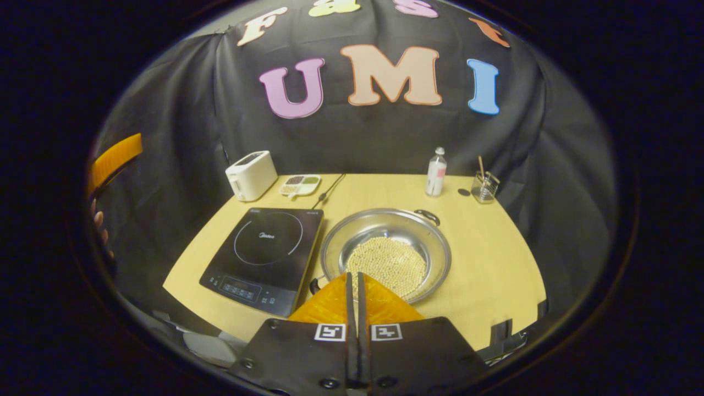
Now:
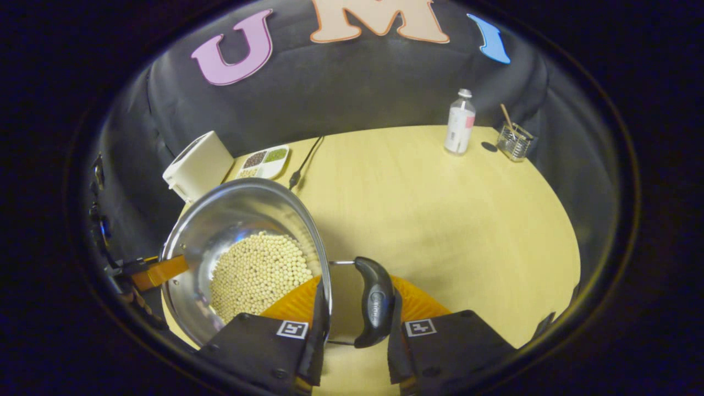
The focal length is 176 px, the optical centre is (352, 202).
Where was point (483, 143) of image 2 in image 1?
[459, 189]
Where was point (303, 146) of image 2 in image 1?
[330, 178]
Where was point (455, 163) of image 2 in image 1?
[431, 203]
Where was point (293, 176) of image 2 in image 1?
[321, 195]
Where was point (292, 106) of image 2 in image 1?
[328, 148]
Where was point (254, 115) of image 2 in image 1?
[301, 149]
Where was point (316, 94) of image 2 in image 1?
[345, 143]
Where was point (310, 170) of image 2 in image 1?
[332, 194]
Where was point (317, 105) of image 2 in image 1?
[344, 150]
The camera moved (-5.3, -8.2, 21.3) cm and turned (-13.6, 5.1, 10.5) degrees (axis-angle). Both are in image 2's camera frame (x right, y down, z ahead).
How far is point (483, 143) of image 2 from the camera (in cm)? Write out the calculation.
Same point in image 1: (459, 189)
Lens distortion: too large to triangulate
Estimated depth ≈ 41.0 cm
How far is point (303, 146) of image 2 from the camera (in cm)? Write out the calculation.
Same point in image 1: (330, 178)
Lens distortion: too large to triangulate
Estimated depth ≈ 50.1 cm
